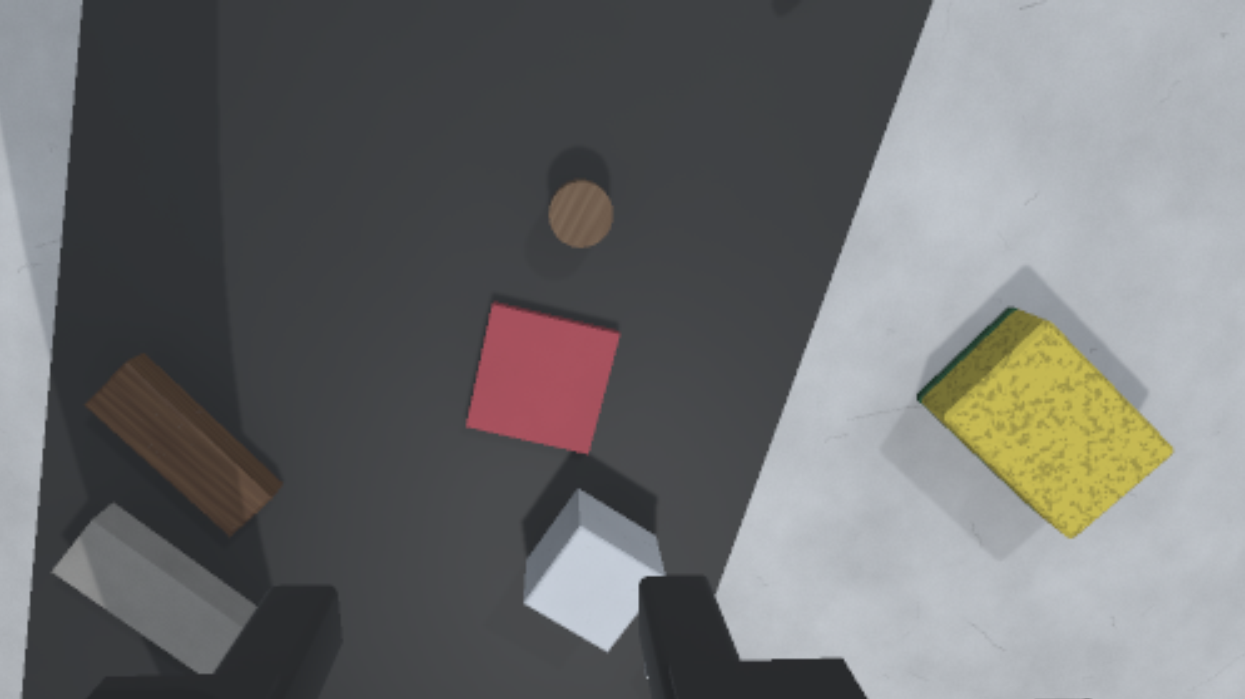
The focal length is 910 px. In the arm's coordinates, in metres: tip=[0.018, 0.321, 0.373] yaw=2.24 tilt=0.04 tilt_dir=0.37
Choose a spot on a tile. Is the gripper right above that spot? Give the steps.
Tile: pixel (542, 377)
Spot straight below the gripper: (535, 294)
Gap right in the picture ≈ 0.003 m
Gap up in the picture ≈ -0.034 m
Picture right, in the arm's axes = (cos(yaw), sin(yaw)) = (cos(2.24), sin(2.24)) = (-0.620, 0.784)
Picture up, in the arm's axes = (-sin(yaw), cos(yaw)) = (-0.784, -0.620)
Move = gap right × picture right + gap up × picture up = 0.003 × (-0.620, 0.784) + (-0.034) × (-0.784, -0.620) = (0.025, 0.023) m
New position = tip + move = (0.018, 0.321) + (0.025, 0.023) = (0.043, 0.344) m
Length of the move = √(0.025² + 0.023²) = 0.034 m
Lined up (within 0.02 m)? 0.034 ≥ 0.02, so no
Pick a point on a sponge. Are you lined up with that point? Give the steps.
Sponge: pixel (1045, 419)
Spot straight below the gripper: (535, 294)
Gap right in the picture ≈ 0.210 m
Gap up in the picture ≈ -0.050 m
Picture right, in the arm's axes = (cos(yaw), sin(yaw)) = (cos(2.24), sin(2.24)) = (-0.620, 0.784)
Picture up, in the arm's axes = (-sin(yaw), cos(yaw)) = (-0.784, -0.620)
Move = gap right × picture right + gap up × picture up = 0.210 × (-0.620, 0.784) + (-0.050) × (-0.784, -0.620) = (-0.091, 0.196) m
New position = tip + move = (0.018, 0.321) + (-0.091, 0.196) = (-0.073, 0.517) m
Length of the move = √((-0.091)² + 0.196²) = 0.216 m
Lined up (within 0.02 m)? 0.216 ≥ 0.02, so no
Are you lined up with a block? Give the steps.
Block: pixel (592, 569)
Spot straight below the gripper: (535, 294)
Gap right in the picture ≈ 0.023 m
Gap up in the picture ≈ -0.110 m
Picture right, in the arm's axes = (cos(yaw), sin(yaw)) = (cos(2.24), sin(2.24)) = (-0.620, 0.784)
Picture up, in the arm's axes = (-sin(yaw), cos(yaw)) = (-0.784, -0.620)
Move = gap right × picture right + gap up × picture up = 0.023 × (-0.620, 0.784) + (-0.110) × (-0.784, -0.620) = (0.072, 0.086) m
New position = tip + move = (0.018, 0.321) + (0.072, 0.086) = (0.090, 0.407) m
Length of the move = √(0.072² + 0.086²) = 0.112 m
Lined up (within 0.02 m)? 0.112 ≥ 0.02, so no
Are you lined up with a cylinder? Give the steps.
Cylinder: pixel (579, 214)
Spot straight below the gripper: (535, 294)
Gap right in the picture ≈ 0.020 m
Gap up in the picture ≈ 0.035 m
Picture right, in the arm's axes = (cos(yaw), sin(yaw)) = (cos(2.24), sin(2.24)) = (-0.620, 0.784)
Picture up, in the arm's axes = (-sin(yaw), cos(yaw)) = (-0.784, -0.620)
Move = gap right × picture right + gap up × picture up = 0.020 × (-0.620, 0.784) + 0.035 × (-0.784, -0.620) = (-0.040, -0.006) m
New position = tip + move = (0.018, 0.321) + (-0.040, -0.006) = (-0.022, 0.315) m
Length of the move = √((-0.040)² + (-0.006)²) = 0.040 m
Lined up (within 0.02 m)? 0.040 ≥ 0.02, so no
